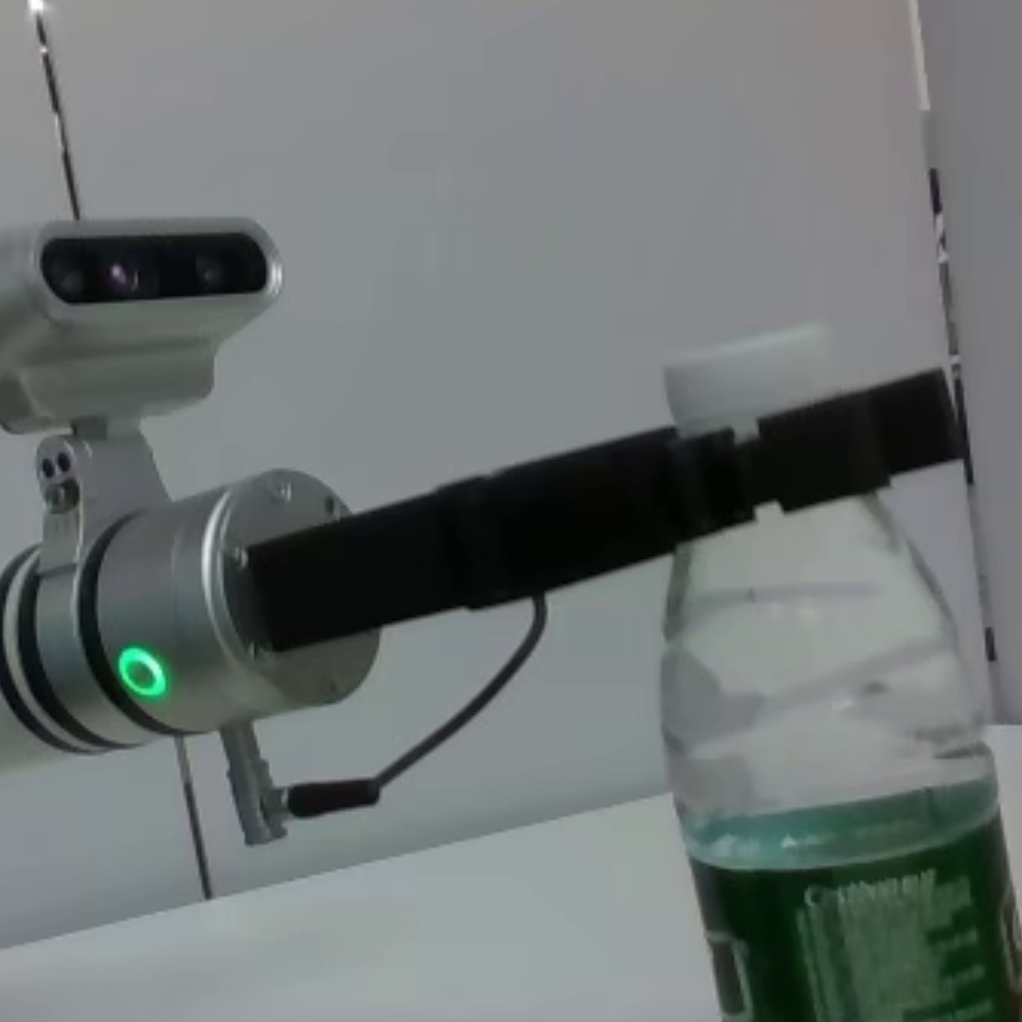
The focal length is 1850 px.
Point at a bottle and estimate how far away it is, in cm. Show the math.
Position in the image: (824, 717)
Edge pixels: (701, 917), (1004, 856)
Size in pixels = √((1004 - 701)² + (917 - 856)²) = 309 px
Real size ≈ 6.2 cm
Distance from the camera = focal length × real size / size in pixels = 1850 × 6.2 / 309 = 37.1 cm
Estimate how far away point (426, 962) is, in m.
0.722
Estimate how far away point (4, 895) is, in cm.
84.1
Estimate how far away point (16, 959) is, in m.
0.816
